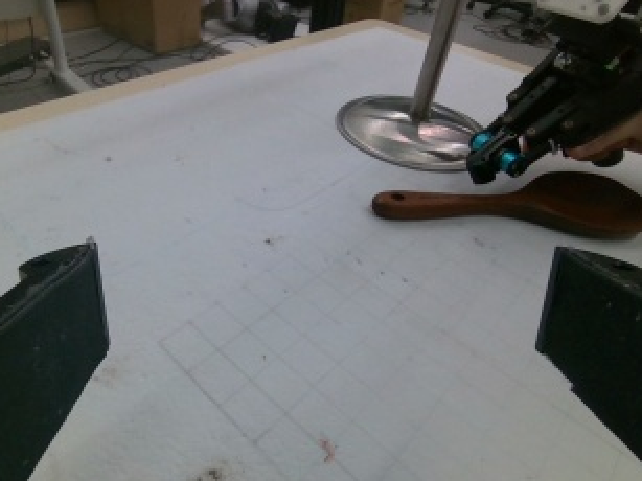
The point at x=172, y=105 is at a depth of 42.9 centimeters.
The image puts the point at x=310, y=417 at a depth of 20.7 centimeters.
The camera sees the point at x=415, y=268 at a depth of 29.8 centimeters.
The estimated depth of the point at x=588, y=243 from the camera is 34.8 centimeters.
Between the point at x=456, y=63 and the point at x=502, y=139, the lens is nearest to the point at x=502, y=139.
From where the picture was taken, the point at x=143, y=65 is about 206.8 centimeters away.
